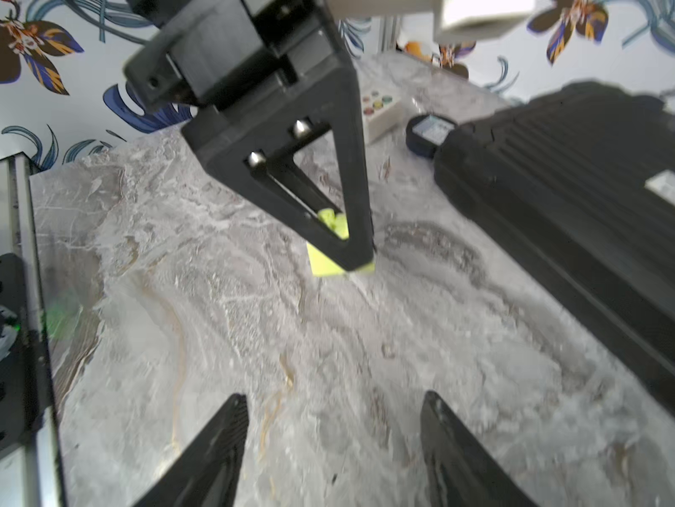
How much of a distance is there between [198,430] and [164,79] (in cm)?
22.8

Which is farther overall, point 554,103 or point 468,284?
point 554,103

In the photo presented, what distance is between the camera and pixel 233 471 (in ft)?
0.28

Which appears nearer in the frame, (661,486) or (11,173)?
(661,486)

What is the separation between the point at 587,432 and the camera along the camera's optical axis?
0.734 ft

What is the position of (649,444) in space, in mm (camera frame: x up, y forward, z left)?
(-136, 220, -239)

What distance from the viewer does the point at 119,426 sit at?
222 mm

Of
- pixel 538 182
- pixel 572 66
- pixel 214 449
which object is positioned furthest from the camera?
pixel 572 66

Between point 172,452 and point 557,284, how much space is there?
0.36m

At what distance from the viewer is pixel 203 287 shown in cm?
29.1

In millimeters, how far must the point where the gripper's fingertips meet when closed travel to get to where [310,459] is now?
149

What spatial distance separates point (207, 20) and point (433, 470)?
0.15 m

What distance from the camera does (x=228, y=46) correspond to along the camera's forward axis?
3.53 inches

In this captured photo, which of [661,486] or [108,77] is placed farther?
[108,77]

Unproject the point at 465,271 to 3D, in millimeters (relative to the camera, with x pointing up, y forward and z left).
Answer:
(-18, 306, -137)

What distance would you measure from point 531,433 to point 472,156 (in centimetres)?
24.3

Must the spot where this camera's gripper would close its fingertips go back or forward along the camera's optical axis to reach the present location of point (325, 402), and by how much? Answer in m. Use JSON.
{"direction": "forward", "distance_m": 0.136}

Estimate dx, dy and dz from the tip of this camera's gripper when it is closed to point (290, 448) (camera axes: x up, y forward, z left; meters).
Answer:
(-0.087, 0.119, 0.036)

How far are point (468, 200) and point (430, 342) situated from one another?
0.16 m

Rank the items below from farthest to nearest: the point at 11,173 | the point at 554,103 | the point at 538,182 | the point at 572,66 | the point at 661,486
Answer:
the point at 572,66, the point at 11,173, the point at 554,103, the point at 538,182, the point at 661,486

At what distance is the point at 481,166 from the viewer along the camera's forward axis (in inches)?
11.78

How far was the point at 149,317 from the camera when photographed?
273mm

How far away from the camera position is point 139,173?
0.39 metres

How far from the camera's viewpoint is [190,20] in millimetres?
87

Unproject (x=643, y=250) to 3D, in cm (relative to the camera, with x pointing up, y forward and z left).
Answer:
(0.2, 23.3, -25.1)

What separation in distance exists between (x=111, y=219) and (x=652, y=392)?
55.8 centimetres

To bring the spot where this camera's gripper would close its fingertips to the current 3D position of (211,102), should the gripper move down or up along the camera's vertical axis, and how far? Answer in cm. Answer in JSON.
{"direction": "up", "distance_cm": 9.9}
